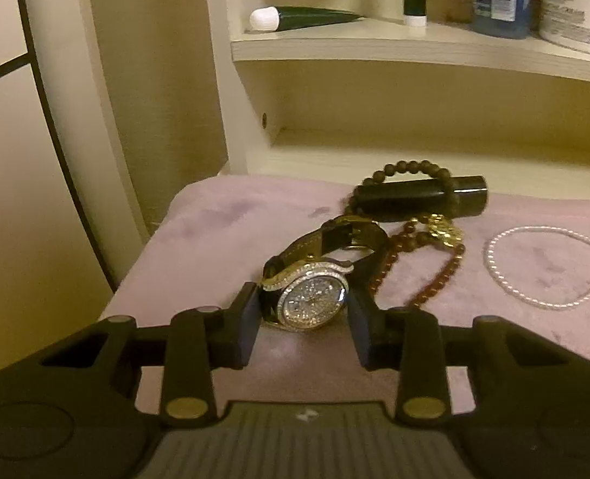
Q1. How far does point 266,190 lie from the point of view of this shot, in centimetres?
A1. That's 24.7 centimetres.

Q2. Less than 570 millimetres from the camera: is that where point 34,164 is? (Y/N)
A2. Y

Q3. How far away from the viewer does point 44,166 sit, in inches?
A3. The depth is 12.8 inches.

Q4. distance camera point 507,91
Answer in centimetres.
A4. 27.4 centimetres from the camera.

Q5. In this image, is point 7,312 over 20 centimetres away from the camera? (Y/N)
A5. Y

